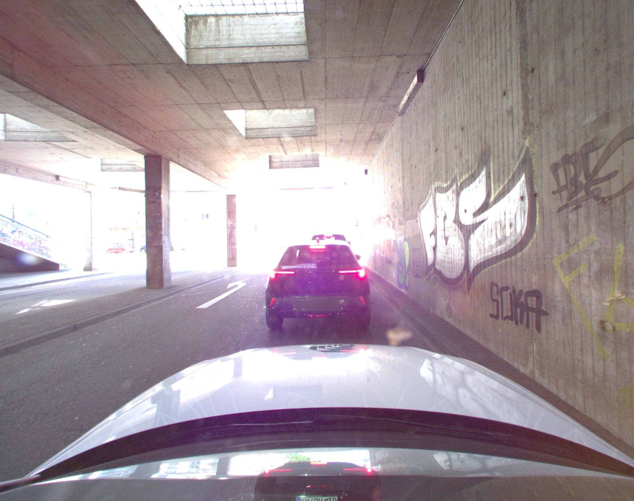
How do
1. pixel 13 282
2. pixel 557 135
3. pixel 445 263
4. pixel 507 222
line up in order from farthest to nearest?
pixel 13 282, pixel 445 263, pixel 507 222, pixel 557 135

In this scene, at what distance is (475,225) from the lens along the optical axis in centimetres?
371

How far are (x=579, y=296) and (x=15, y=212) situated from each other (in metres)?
23.0

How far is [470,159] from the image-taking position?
3.78m

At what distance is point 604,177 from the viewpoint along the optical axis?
192cm

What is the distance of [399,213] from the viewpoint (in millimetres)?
7641

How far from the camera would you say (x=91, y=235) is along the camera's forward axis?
1615 centimetres

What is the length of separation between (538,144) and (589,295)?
1.42 m

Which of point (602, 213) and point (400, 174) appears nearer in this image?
point (602, 213)

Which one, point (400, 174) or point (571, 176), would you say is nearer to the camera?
point (571, 176)

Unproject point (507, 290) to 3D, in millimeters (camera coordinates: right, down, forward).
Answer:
(2187, 452, 3107)

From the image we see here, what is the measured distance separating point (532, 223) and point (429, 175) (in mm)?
2922

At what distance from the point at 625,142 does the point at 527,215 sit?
40.0 inches

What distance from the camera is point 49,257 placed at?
1571 cm

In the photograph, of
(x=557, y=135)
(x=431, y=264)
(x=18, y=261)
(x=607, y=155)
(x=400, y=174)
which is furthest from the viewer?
(x=18, y=261)

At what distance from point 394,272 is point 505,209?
547cm

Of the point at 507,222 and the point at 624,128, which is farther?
the point at 507,222

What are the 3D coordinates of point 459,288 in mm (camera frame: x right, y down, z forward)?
(2221, 577, 4233)

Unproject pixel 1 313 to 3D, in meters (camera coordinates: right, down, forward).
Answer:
(-7.05, 1.37, 6.63)

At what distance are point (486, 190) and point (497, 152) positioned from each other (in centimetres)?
46

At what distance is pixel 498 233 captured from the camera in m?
3.22

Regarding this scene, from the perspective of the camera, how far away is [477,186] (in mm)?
3629

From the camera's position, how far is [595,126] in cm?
198
